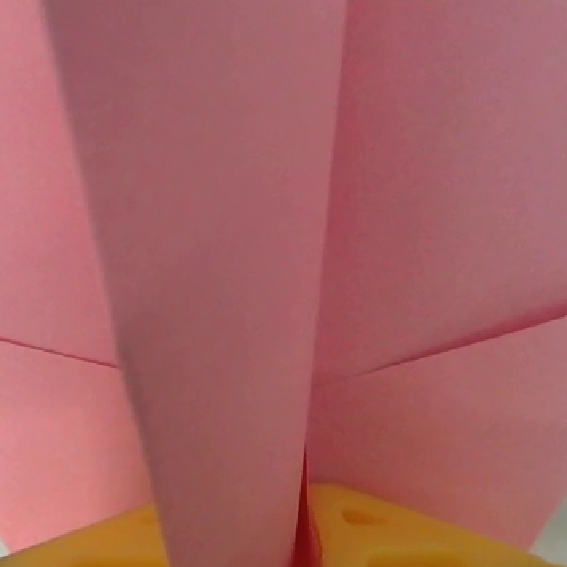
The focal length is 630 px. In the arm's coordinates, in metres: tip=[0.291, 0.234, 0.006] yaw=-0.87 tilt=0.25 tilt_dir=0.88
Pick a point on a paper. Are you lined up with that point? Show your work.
Paper: at (54, 204)
Spot straight below the gripper: (270, 512)
Offset right in the image: about -0.027 m
Offset up in the image: about 0.047 m
Image right, in the arm's axes = (cos(yaw), sin(yaw)) = (cos(-0.87), sin(-0.87)) = (0.645, -0.764)
Image up, in the arm's axes = (-sin(yaw), cos(yaw)) = (0.764, 0.645)
Move = offset right * image right + offset up * image up = -0.027 * (0.645, -0.764) + 0.047 * (0.764, 0.645) = (0.018, 0.051) m
Target = tip + move = (0.291, 0.234) + (0.018, 0.051) = (0.309, 0.285) m
Length of the move = sqrt(0.018^2 + 0.051^2) = 0.054 m
Lined up (within 0.02 m)? 0.054 >= 0.02, so no
